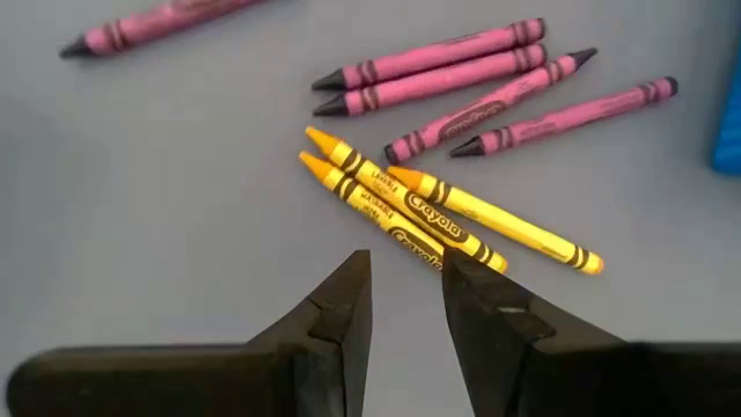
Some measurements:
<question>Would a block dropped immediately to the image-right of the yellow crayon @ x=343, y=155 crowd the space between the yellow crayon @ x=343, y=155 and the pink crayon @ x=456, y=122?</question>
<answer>yes</answer>
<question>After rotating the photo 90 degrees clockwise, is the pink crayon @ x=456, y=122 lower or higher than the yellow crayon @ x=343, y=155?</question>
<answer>lower</answer>
